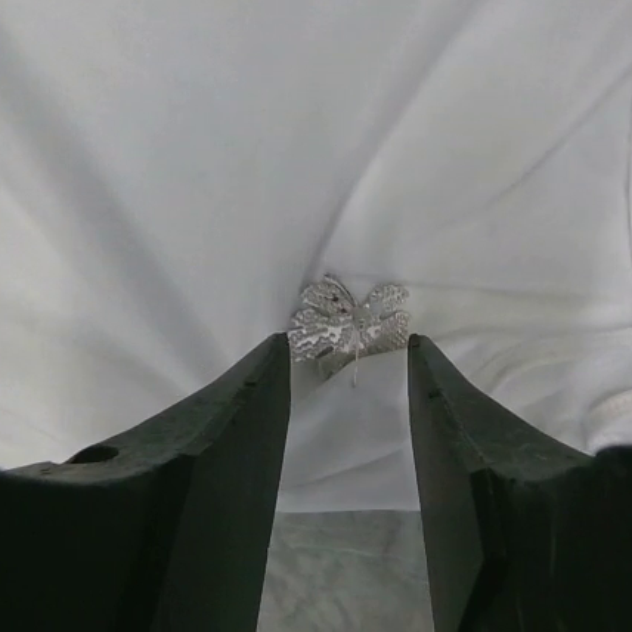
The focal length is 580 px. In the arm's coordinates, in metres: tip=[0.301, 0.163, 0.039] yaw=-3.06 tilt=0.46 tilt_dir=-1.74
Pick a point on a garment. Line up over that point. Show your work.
Garment: pixel (541, 126)
Going straight down, the gripper lands at: (339, 304)
Error right in the picture ≈ 0.056 m
Error up in the picture ≈ 0.050 m
Picture right, in the arm's axes = (cos(yaw), sin(yaw)) = (cos(-3.06), sin(-3.06)) = (-0.997, -0.082)
Picture up, in the arm's axes = (-sin(yaw), cos(yaw)) = (0.082, -0.997)
Move = error right × picture right + error up × picture up = 0.056 × (-0.997, -0.082) + 0.050 × (0.082, -0.997) = (-0.052, -0.054) m
Goal = tip + move = (0.301, 0.163) + (-0.052, -0.054) = (0.249, 0.109) m
Length of the move = √((-0.052)² + (-0.054)²) = 0.075 m
Lined up already (within 0.02 m)? 0.075 ≥ 0.02, so no
